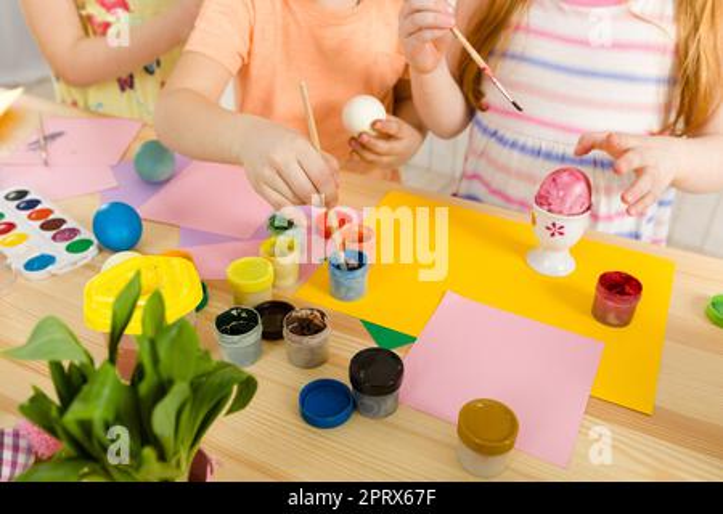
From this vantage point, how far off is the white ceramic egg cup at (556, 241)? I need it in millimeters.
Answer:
752 millimeters
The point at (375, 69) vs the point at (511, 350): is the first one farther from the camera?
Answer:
Yes
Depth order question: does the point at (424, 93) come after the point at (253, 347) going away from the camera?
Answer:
Yes
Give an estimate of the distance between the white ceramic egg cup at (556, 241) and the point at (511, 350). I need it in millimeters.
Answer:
107 millimeters
